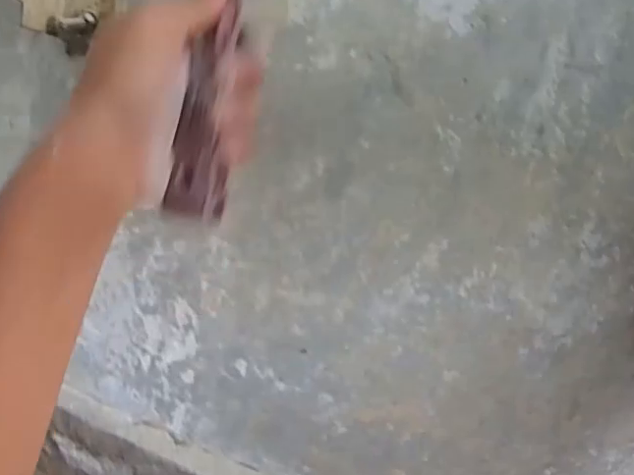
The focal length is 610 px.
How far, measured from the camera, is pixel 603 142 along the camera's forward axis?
29.3cm

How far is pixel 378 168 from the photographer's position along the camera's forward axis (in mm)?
329

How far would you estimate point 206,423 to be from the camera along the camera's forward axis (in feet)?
1.434

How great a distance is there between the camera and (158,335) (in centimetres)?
41.3

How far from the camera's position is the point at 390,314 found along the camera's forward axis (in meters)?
0.362

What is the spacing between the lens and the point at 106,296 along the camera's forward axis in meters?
0.413

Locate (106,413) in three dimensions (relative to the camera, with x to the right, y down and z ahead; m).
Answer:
(-0.161, 0.146, 0.448)

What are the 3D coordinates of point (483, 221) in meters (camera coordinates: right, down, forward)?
(0.092, -0.007, 0.327)

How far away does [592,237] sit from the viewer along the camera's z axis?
0.315 m

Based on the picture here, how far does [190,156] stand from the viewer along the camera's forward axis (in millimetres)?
260

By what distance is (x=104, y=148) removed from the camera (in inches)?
8.90

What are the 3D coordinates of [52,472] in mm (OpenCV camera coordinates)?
(-227, 222, 482)
